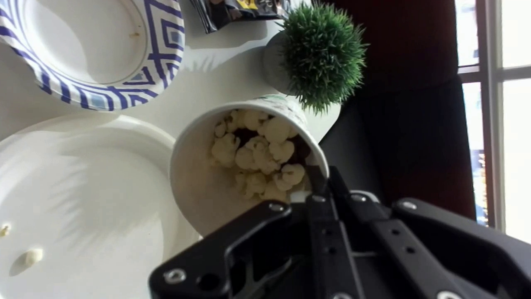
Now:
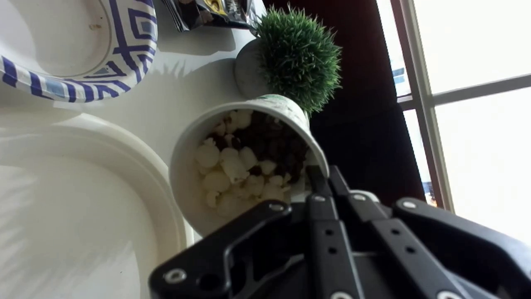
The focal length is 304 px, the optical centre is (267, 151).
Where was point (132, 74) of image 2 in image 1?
[160, 83]
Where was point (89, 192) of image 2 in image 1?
[126, 174]
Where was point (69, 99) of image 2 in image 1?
[109, 109]
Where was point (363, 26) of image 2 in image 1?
out of view
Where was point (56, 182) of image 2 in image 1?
[101, 167]
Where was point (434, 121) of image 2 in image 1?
[499, 97]
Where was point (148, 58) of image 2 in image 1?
[175, 66]
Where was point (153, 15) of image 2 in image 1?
[181, 26]
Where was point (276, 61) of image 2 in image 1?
[296, 61]
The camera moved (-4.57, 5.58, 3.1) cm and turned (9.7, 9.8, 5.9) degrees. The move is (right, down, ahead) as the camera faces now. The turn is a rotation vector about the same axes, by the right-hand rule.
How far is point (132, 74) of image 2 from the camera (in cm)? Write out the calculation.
Same point in image 1: (160, 83)
Lens distortion: small
Corrected for the turn = (160, 83) rotated by (-9.7, -9.8, -5.9) degrees = (96, 147)
Disparity in y = 147 − 74 = 73 px
Pixels from centre = 147 − 151 = -4 px
Depth = (focal length × move down − pixels from centre × move ahead) / disparity = (304 × 5.58 − (-4) × 3.1) / 73 = (1696.32 − (-12.4)) / 73 = 1708.72 / 73 = 23.4 cm
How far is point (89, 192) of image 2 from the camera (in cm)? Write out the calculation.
Same point in image 1: (126, 174)
Lens distortion: small
Corrected for the turn = (126, 174) rotated by (-9.7, -9.8, -5.9) degrees = (57, 252)
Disparity in y = 252 − 192 = 60 px
Pixels from centre = 252 − 151 = 101 px
Depth = (focal length × move down − pixels from centre × move ahead) / disparity = (304 × 5.58 − 101 × 3.1) / 60 = (1696.32 − 313.1) / 60 = 1383.22 / 60 = 23.1 cm
